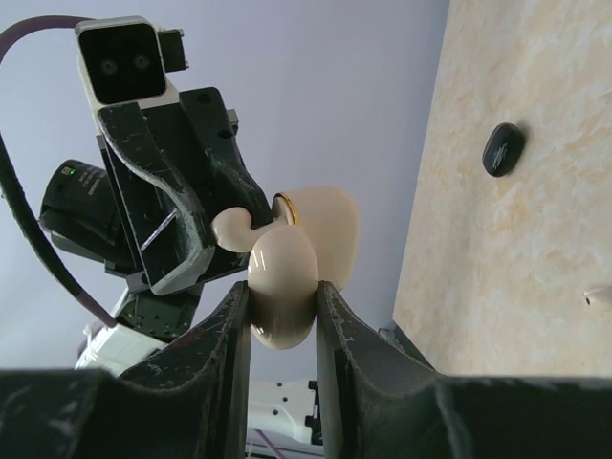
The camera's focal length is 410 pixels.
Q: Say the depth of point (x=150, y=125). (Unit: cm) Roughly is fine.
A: The camera is 22cm from point (x=150, y=125).
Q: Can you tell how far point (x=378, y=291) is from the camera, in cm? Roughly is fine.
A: The camera is 84cm from point (x=378, y=291).
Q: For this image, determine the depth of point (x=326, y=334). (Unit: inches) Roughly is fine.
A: Roughly 4in.
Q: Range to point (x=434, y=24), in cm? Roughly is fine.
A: It's about 80cm away.
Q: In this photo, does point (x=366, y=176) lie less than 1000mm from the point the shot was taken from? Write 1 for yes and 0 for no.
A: 1
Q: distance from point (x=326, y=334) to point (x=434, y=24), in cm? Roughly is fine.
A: My estimate is 85cm.
